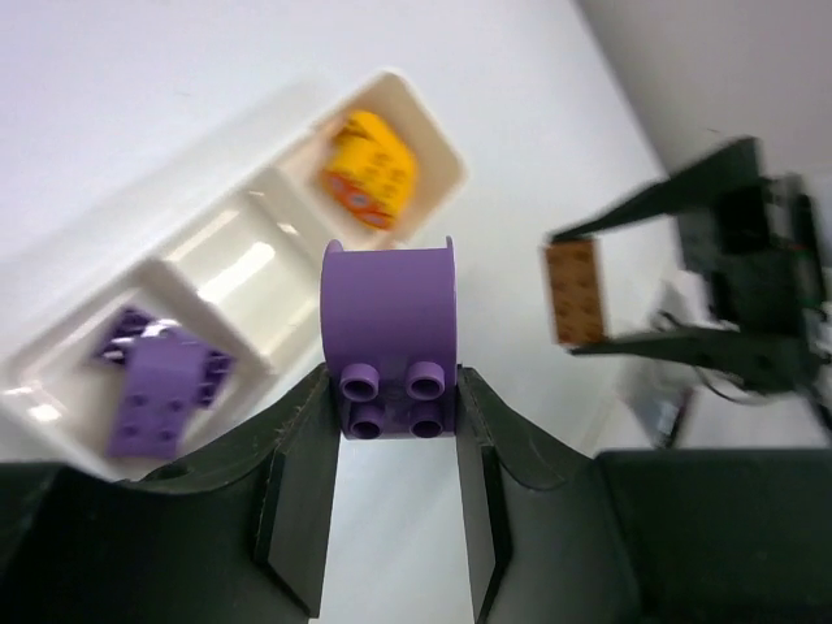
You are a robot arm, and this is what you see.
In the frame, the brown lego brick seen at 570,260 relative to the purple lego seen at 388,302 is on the right.
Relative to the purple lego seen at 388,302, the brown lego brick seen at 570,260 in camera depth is farther.
